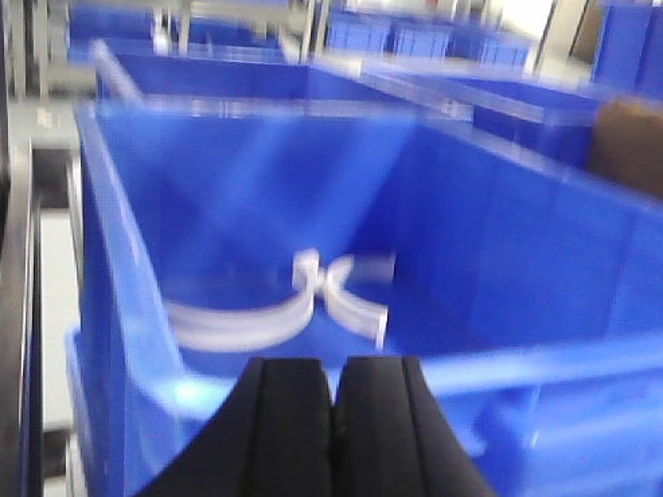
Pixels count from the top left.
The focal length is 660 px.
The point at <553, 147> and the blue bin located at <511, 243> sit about 26.2 cm from each other.
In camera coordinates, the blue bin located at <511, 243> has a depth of 51.9 cm.
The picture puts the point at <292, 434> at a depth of 9.2 cm.
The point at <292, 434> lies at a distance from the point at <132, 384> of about 12.8 cm.
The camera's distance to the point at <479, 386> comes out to 21.8 cm.
